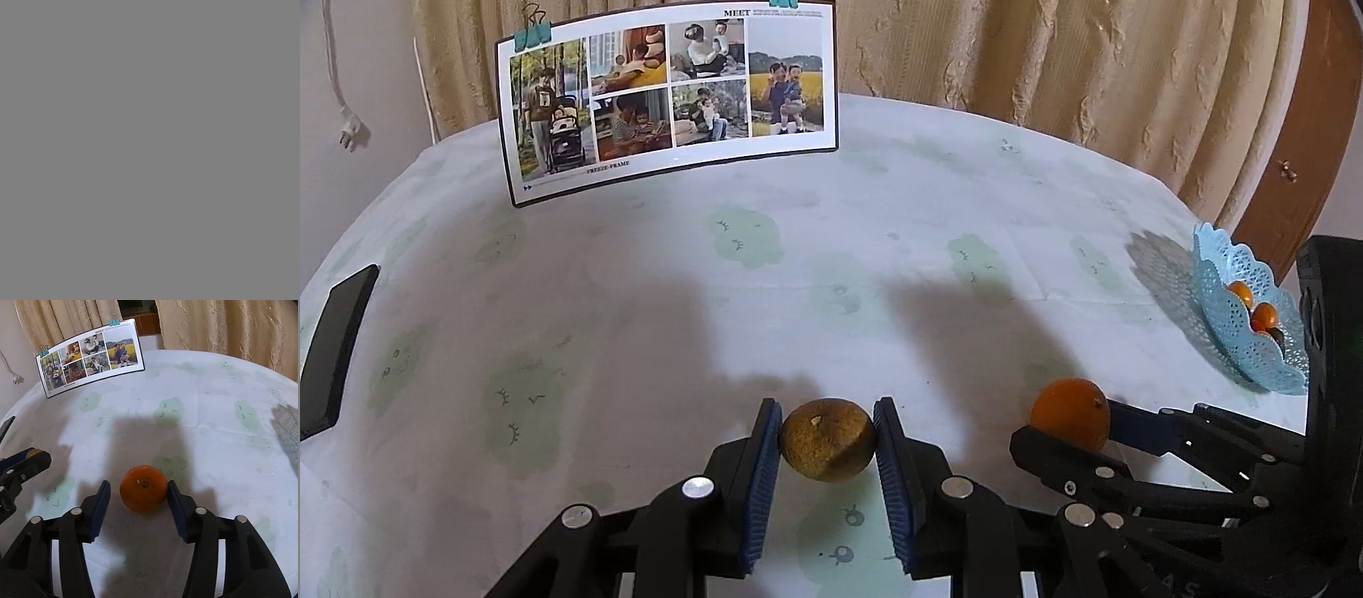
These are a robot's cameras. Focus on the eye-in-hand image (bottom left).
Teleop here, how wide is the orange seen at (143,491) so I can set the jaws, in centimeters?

Close to 3.6 cm.

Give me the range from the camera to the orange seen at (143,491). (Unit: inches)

Depth: 3.9 in.

